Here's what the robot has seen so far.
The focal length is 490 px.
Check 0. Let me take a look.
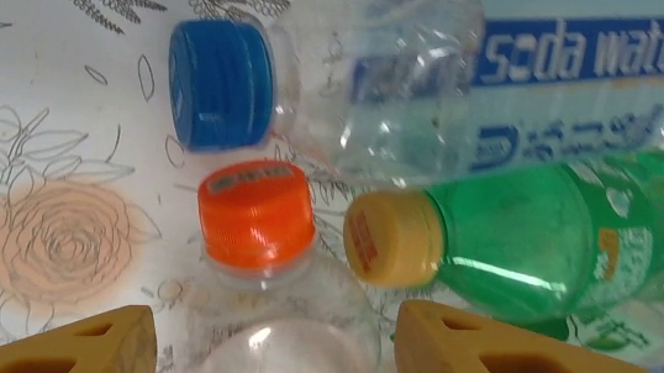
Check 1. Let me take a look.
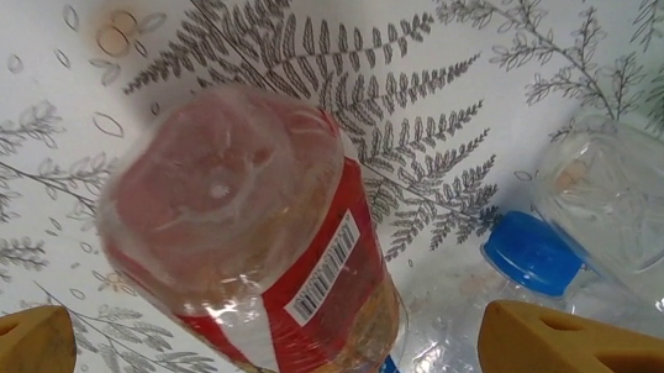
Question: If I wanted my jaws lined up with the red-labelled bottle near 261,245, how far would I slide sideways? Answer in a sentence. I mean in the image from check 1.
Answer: In the left-right direction, the red-labelled bottle near 261,245 is displaced from the claw by 0.3 cm left.

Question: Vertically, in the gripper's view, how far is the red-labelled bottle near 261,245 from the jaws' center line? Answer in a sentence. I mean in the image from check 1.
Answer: Looking through the wrist camera, the vertical separation between the gripper's forward line and the red-labelled bottle near 261,245 is 1.3 cm up.

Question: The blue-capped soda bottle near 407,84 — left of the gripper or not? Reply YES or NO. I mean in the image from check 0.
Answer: NO

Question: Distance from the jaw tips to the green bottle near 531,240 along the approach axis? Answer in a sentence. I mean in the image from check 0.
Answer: Along where the gripper points, the separation between its tips and the green bottle near 531,240 is 5.5 cm.

